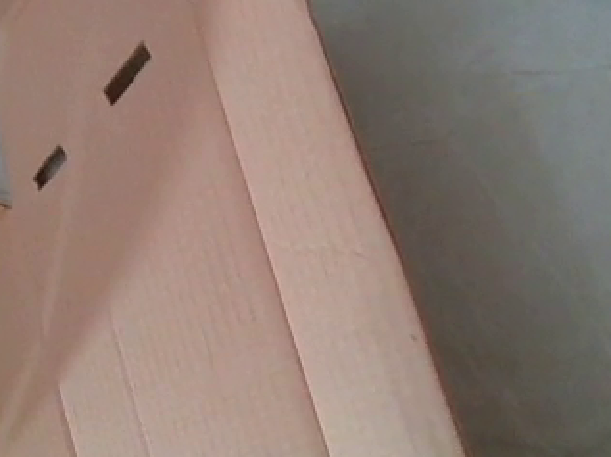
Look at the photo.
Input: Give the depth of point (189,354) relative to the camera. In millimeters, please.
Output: It's about 161 mm away.
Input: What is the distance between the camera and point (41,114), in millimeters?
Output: Looks like 205 mm.
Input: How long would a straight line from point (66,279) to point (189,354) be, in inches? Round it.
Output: That's roughly 2 in.
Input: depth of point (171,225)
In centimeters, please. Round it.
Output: Roughly 16 cm.
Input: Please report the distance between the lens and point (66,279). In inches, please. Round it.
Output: 8 in from the camera.
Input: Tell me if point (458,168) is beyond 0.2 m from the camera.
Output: No.
